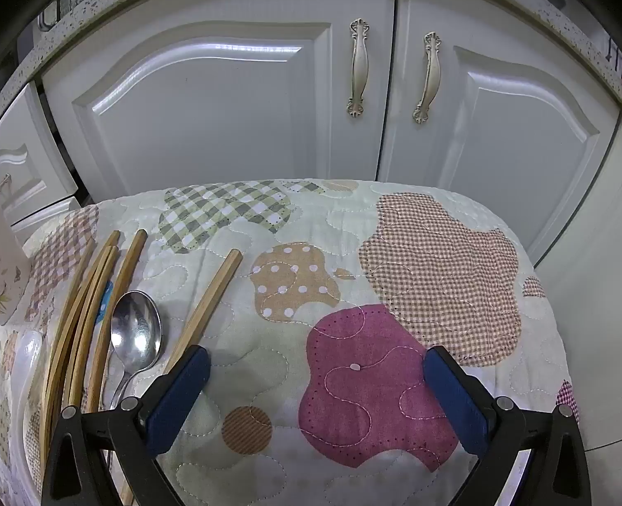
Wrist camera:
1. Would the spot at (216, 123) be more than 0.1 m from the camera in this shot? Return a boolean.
True
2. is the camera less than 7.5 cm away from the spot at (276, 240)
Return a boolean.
False
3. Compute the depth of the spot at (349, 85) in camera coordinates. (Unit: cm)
21.3 cm
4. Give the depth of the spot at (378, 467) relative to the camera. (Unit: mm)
71 mm
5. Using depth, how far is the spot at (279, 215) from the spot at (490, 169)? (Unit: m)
0.299 m
